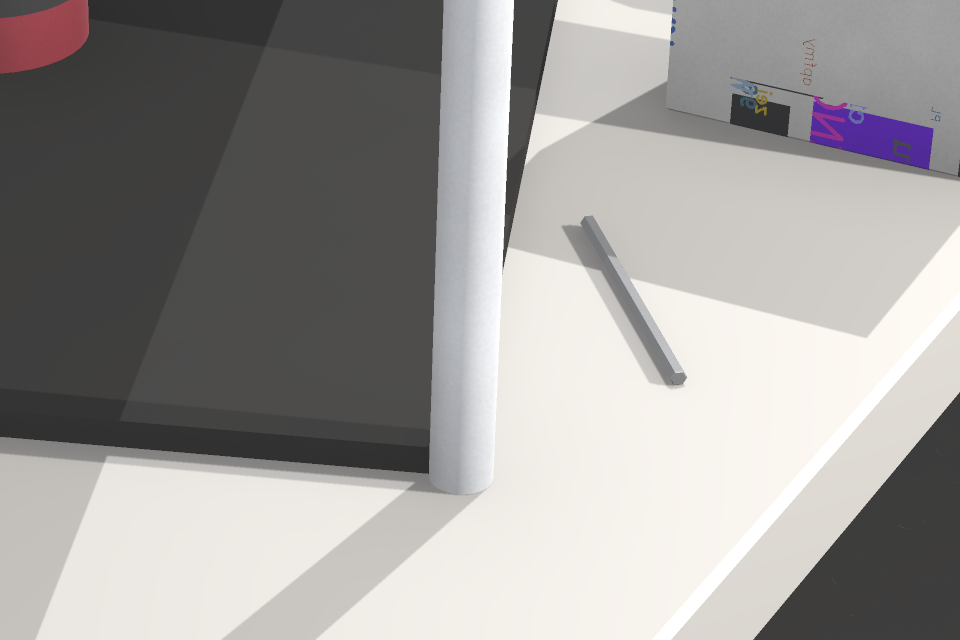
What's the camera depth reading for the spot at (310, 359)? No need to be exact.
66 centimetres
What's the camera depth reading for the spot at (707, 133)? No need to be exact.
77 centimetres
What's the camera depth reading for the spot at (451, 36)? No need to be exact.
58 centimetres
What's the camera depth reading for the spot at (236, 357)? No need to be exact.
66 centimetres
